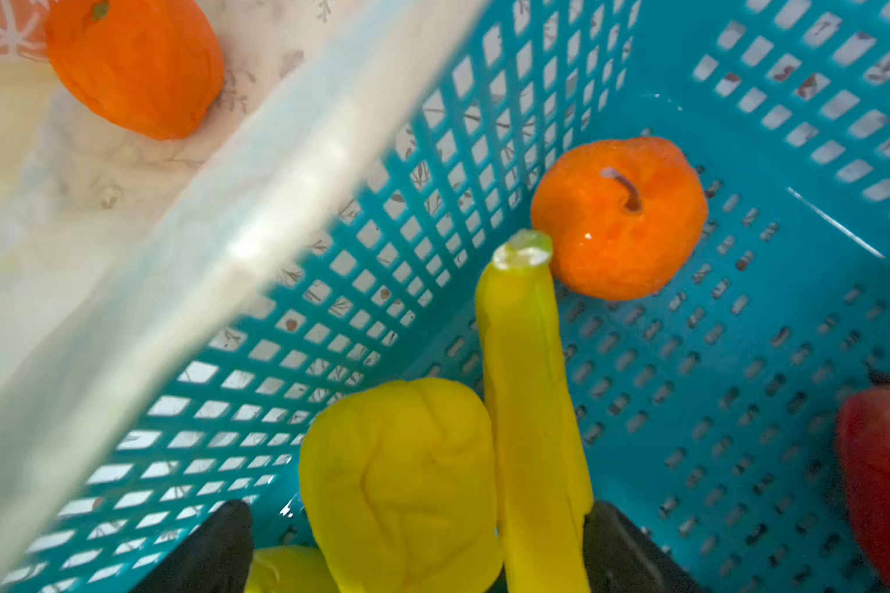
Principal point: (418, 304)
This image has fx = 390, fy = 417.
Q1. Camera-frame coordinates of the banana (x right, y down, z forward), in millimetres?
A1. (33, 28, 121)

